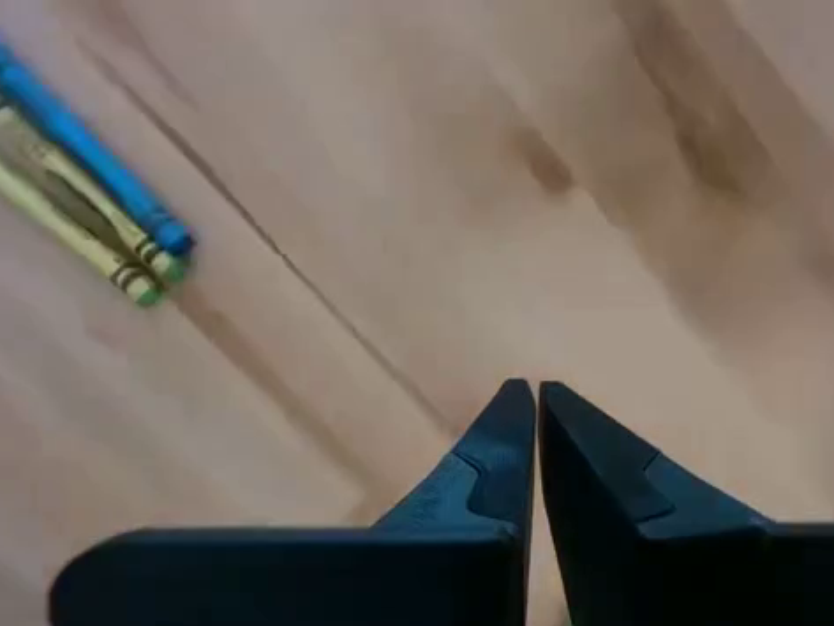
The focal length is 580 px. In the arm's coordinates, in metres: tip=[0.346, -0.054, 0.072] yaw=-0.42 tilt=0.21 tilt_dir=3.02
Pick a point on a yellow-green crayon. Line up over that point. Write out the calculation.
Yellow-green crayon: pixel (127, 274)
Spot straight below the gripper: (575, 279)
Gap right in the image: about -0.152 m
Gap up in the image: about -0.007 m
Image right, in the arm's axes = (cos(yaw), sin(yaw)) = (cos(-0.42), sin(-0.42)) = (0.913, -0.408)
Image up, in the arm's axes = (-sin(yaw), cos(yaw)) = (0.408, 0.913)
Move = gap right * image right + gap up * image up = -0.152 * (0.913, -0.408) + (-0.007) * (0.408, 0.913) = (-0.142, 0.056) m
Goal = tip + move = (0.346, -0.054) + (-0.142, 0.056) = (0.204, 0.002) m
Length of the move = sqrt((-0.142)^2 + 0.056^2) = 0.153 m
Lined up to begin with (within 0.02 m)? 0.153 >= 0.02, so no
